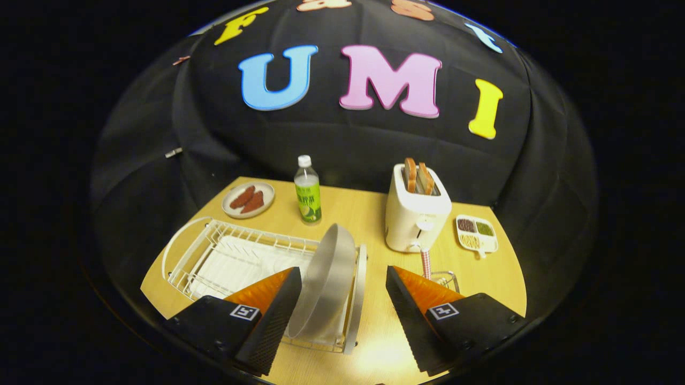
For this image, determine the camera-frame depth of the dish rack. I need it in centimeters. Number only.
35.2
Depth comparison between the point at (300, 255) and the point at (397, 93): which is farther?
point at (397, 93)
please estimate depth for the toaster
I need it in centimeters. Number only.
32.2
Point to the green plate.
Green plate not found
